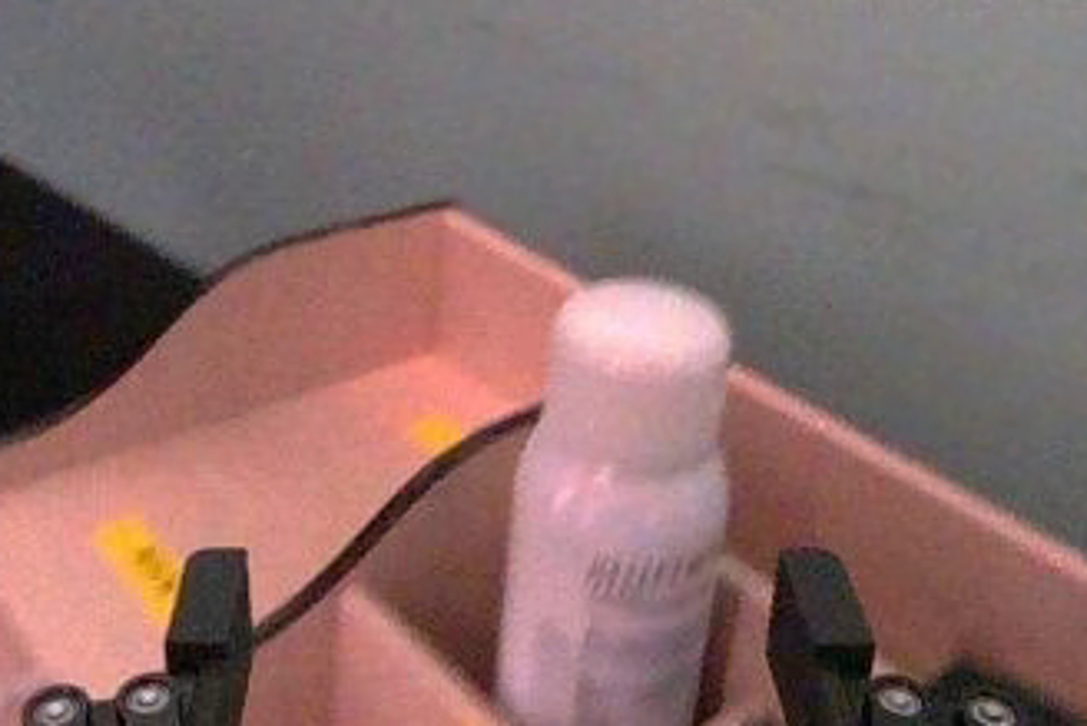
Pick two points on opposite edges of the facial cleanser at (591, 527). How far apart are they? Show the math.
Physical size ≈ 4.3 cm
Edge pixels: (511, 517), (725, 546)
Size in the image = sqrt((725 - 511)^2 + (546 - 517)^2) = 216 px
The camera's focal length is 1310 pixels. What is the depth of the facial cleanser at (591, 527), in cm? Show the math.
Depth = focal length * physical size / size in the image = 1310 * 4.3 / 216 = 26.1 cm
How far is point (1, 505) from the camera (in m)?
0.363
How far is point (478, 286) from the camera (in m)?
0.431
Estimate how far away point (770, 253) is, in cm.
43.9
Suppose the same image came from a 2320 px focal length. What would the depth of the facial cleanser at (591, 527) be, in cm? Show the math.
Depth = focal length * physical size / size in the image = 2320 * 4.3 / 216 = 46.2 cm
